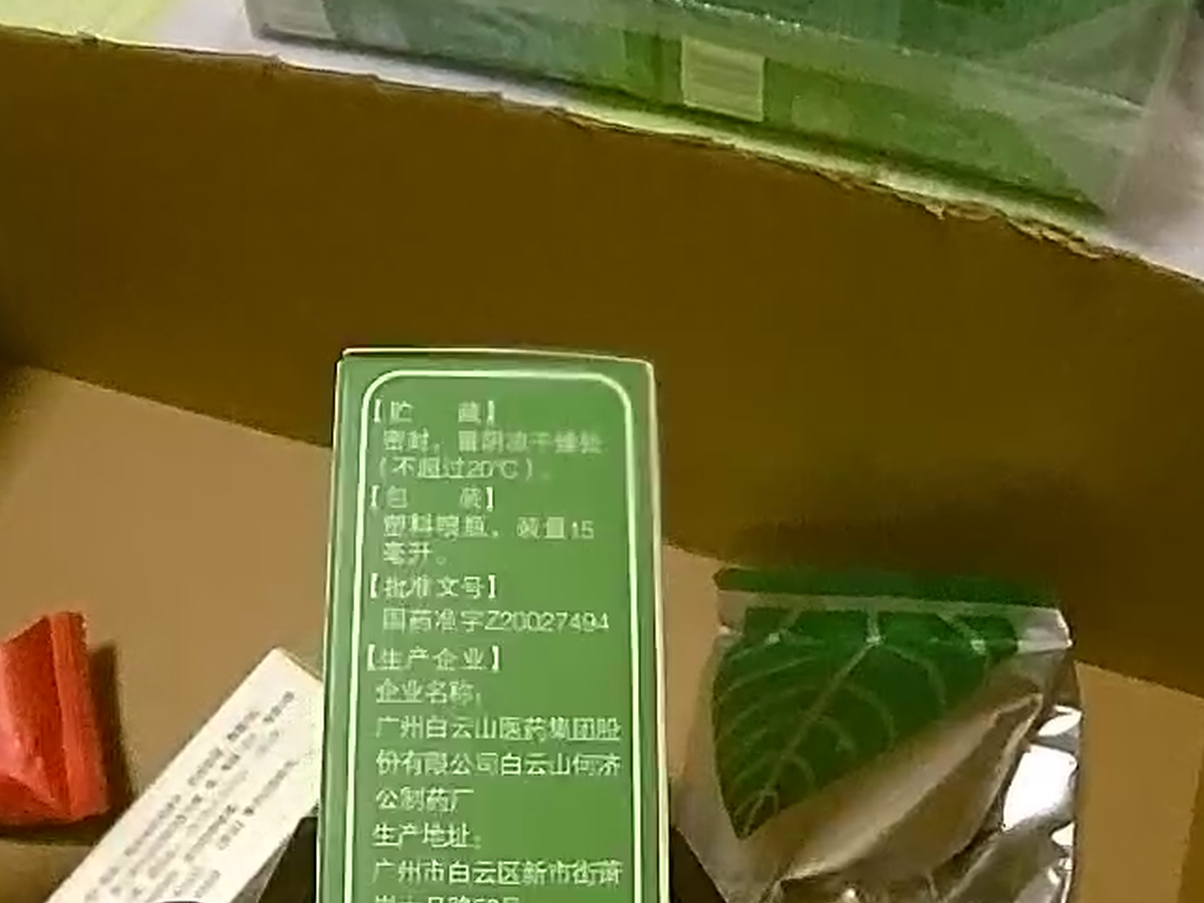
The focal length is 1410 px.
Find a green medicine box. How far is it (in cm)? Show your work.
Location: (493, 692)
Edge pixels: (324, 799), (665, 799)
Size in the image = 665 − 324 = 341 px
True size ≈ 2.6 cm
Distance = focal length × true size ÷ size in the image = 1410 × 2.6 ÷ 341 = 10.8 cm
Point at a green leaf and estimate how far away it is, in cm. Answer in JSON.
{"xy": [817, 692], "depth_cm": 26.3}
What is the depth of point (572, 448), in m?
0.115
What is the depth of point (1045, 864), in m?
0.244
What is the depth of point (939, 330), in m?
0.217
